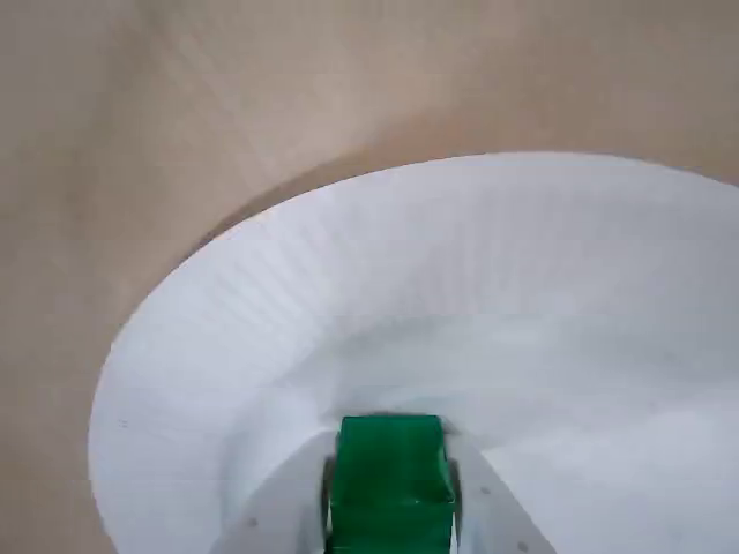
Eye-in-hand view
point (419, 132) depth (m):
0.070
